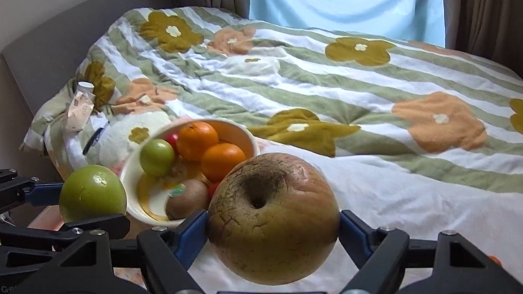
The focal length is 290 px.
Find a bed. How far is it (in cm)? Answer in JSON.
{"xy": [383, 95], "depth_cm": 82.0}
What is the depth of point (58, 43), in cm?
98.4
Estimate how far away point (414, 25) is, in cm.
128.0
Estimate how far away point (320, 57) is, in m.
1.031
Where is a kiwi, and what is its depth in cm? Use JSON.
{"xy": [187, 204], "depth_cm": 30.9}
